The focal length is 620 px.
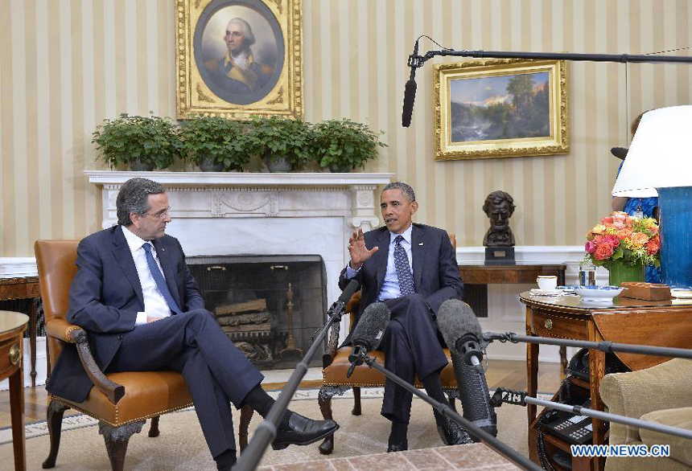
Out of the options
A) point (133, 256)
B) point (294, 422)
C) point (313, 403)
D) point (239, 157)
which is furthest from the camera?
point (239, 157)

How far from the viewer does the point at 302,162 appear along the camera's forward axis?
17.7 feet

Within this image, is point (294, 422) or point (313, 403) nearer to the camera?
point (294, 422)

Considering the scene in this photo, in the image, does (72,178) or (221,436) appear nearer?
(221,436)

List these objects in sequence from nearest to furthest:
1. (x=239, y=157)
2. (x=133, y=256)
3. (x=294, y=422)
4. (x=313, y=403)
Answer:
(x=294, y=422) → (x=133, y=256) → (x=313, y=403) → (x=239, y=157)

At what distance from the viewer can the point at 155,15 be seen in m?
5.43

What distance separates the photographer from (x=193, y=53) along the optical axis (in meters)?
5.43

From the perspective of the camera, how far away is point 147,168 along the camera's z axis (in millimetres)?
5102

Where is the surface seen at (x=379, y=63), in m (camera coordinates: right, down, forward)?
(0.31, -1.58, 5.76)

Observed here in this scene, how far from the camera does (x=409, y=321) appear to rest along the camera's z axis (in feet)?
10.2

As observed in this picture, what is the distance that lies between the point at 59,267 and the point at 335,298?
8.79 feet

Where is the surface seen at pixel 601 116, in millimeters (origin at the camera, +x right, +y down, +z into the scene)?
(2252, -1046, 5508)

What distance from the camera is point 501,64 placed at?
5.59m

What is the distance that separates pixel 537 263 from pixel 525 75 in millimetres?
1680

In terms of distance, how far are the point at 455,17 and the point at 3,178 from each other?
13.6ft

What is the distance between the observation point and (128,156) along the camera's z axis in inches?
196

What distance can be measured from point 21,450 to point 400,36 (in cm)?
458

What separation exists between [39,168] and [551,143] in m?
4.41

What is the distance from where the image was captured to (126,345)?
9.33ft

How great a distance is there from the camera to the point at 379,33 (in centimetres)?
575

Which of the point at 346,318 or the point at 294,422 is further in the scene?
the point at 346,318

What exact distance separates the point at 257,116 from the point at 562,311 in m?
3.39

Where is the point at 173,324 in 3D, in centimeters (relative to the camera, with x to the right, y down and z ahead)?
(-78, 40, 282)
